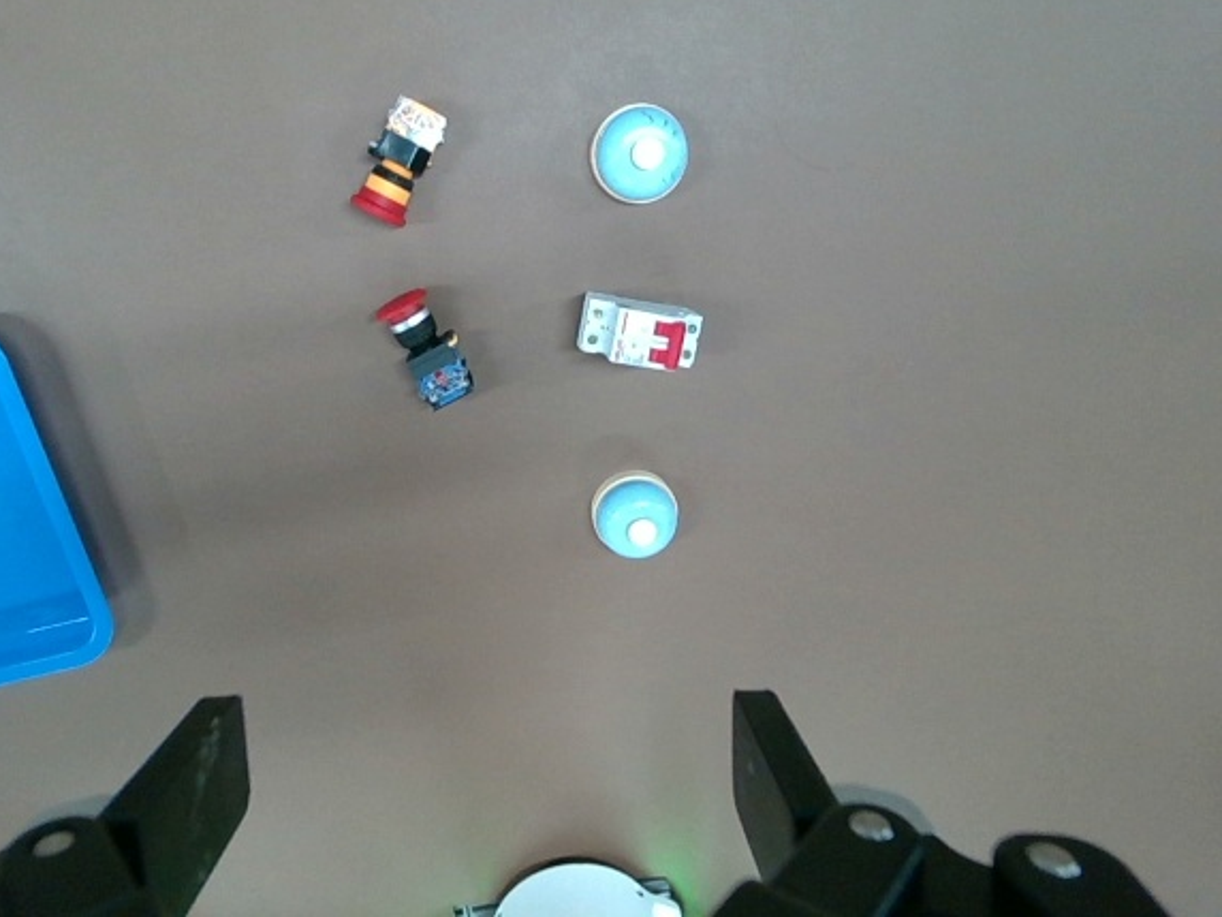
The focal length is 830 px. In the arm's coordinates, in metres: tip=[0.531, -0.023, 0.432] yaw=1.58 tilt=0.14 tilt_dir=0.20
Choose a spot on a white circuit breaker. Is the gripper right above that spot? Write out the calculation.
White circuit breaker: at (639, 334)
Going straight down, the gripper lands at: (504, 334)
Offset right in the picture ≈ 0.086 m
Offset up in the picture ≈ 0.009 m
Picture right, in the arm's axes = (cos(yaw), sin(yaw)) = (cos(1.58), sin(1.58)) = (-0.009, 1.000)
Picture up, in the arm's axes = (-sin(yaw), cos(yaw)) = (-1.000, -0.009)
Move = offset right × picture right + offset up × picture up = 0.086 × (-0.009, 1.000) + 0.009 × (-1.000, -0.009) = (-0.010, 0.086) m
Goal = tip + move = (0.531, -0.023) + (-0.010, 0.086) = (0.521, 0.063) m
Length of the move = √((-0.010)² + 0.086²) = 0.087 m
Lined up (within 0.02 m)? 0.087 ≥ 0.02, so no
